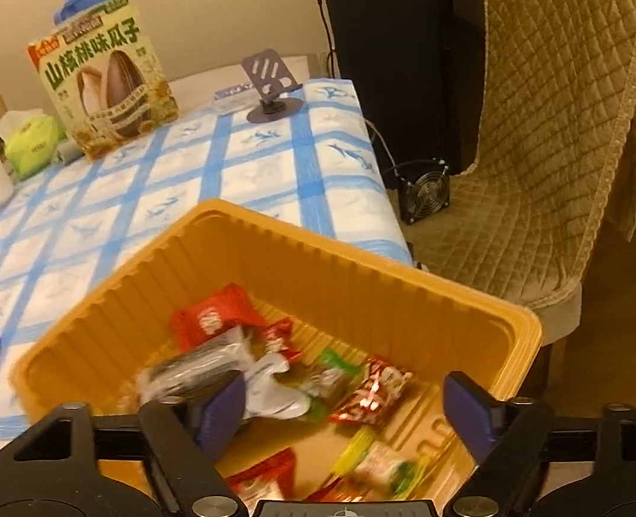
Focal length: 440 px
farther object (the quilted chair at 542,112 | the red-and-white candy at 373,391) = quilted chair
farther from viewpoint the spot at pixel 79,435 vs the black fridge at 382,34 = black fridge at 382,34
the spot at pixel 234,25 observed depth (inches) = 47.9
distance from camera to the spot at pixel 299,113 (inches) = 24.4
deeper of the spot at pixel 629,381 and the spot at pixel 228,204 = spot at pixel 629,381
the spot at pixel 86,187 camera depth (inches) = 24.6
